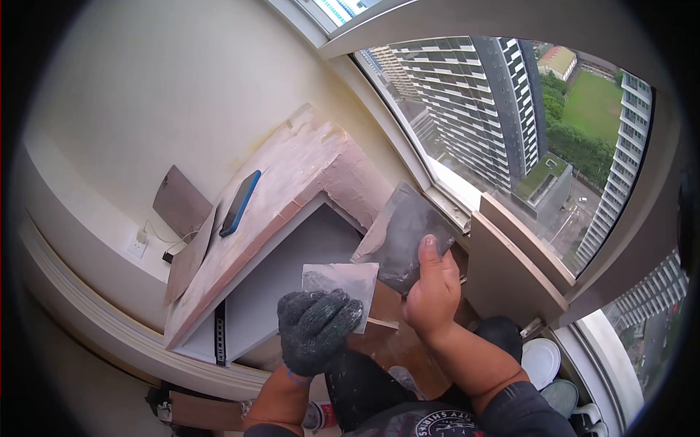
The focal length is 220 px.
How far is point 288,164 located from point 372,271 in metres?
0.25

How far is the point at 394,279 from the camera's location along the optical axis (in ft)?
0.87

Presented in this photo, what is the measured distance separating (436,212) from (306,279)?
20.4 cm

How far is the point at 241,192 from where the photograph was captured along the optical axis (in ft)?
1.55

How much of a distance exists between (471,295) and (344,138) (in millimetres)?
731

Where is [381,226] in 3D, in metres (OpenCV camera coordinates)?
(0.032, 0.007, 0.265)

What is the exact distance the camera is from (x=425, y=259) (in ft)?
0.74

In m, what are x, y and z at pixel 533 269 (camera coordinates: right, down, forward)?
(0.361, 0.099, 0.335)

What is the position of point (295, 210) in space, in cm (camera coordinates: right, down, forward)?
(-8.6, -1.5, 31.8)

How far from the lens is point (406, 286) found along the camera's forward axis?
10.25 inches

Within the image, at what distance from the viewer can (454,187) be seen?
1.47 meters

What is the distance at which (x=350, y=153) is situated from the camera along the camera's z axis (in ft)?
1.03

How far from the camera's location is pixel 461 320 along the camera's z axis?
2.542ft

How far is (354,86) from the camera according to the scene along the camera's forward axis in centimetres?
62.3

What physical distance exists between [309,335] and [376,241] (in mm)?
142

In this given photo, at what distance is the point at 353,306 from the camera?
25.0cm
